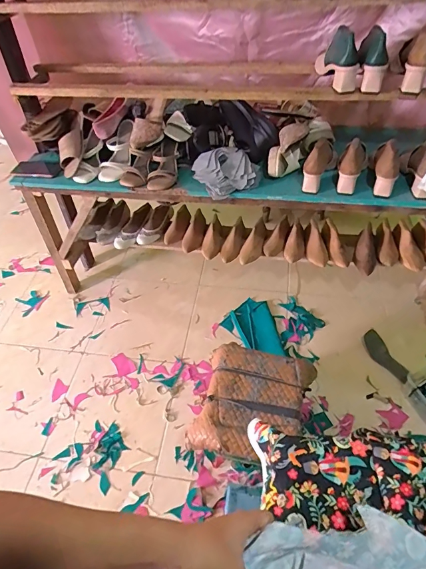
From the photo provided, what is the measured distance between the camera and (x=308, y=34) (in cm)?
119.2

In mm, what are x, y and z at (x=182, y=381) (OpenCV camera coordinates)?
(-116, 370, 1422)

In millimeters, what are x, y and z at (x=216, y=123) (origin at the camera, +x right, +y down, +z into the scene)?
(12, -531, 1231)

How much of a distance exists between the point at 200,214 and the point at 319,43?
740 mm

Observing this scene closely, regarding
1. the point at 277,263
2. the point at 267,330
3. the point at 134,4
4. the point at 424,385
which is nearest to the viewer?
the point at 134,4

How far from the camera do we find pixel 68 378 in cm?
147.2

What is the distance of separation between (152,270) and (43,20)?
1.030 metres

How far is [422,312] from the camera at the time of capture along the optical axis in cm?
154.5

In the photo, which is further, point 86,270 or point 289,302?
point 86,270

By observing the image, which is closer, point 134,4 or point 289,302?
point 134,4

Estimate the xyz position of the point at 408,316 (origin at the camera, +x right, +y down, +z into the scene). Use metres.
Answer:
(0.807, 0.131, 1.539)

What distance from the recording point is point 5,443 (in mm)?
1338

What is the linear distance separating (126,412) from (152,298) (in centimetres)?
53.8

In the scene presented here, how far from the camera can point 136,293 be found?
173.1 cm

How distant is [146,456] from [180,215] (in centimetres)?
94.5

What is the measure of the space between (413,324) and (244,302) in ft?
2.262

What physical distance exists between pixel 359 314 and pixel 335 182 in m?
0.674

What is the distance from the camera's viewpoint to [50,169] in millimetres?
1440

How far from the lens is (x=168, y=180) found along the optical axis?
118.3 cm

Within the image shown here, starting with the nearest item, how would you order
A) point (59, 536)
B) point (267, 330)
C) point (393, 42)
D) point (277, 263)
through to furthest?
1. point (59, 536)
2. point (393, 42)
3. point (267, 330)
4. point (277, 263)

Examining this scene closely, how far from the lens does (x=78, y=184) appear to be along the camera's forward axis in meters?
1.242

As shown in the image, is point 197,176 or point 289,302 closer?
point 197,176

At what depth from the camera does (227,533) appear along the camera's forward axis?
363 millimetres
